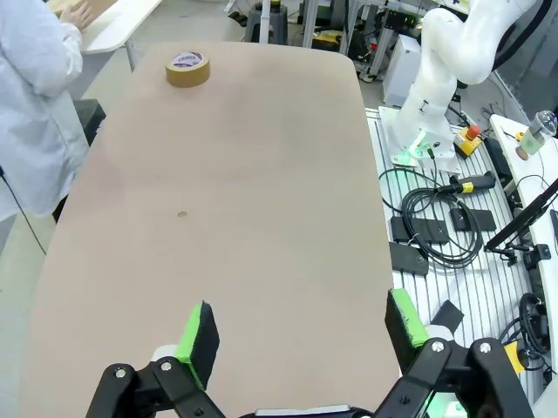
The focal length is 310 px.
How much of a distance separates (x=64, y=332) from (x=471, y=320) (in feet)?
2.618

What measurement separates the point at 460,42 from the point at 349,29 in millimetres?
1728

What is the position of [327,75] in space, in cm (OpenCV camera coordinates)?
(11.6, -38.6, 76.1)

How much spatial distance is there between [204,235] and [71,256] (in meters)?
0.237

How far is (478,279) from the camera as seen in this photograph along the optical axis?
0.659 m

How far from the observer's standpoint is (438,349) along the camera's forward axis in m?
0.088

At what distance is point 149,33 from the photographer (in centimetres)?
243.0

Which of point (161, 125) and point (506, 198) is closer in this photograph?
point (161, 125)

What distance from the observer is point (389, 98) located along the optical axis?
81.02 inches

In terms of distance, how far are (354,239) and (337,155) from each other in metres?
0.189

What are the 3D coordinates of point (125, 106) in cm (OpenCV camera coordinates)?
(-36.2, -26.5, 62.8)

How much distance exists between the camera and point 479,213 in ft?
2.423

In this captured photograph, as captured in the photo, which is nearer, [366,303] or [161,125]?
[366,303]

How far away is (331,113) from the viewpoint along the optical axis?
0.683 meters

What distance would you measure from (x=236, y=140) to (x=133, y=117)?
0.805ft

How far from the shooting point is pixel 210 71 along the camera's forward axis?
71.7cm

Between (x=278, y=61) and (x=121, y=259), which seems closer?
(x=121, y=259)

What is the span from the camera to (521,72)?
2221mm

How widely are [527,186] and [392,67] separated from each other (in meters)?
1.493

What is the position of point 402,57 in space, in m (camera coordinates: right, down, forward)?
(0.772, -1.070, 1.749)

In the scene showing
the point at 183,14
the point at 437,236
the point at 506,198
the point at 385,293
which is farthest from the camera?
the point at 183,14

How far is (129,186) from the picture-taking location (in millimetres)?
525

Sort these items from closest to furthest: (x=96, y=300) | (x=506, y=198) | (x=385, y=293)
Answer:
1. (x=96, y=300)
2. (x=385, y=293)
3. (x=506, y=198)
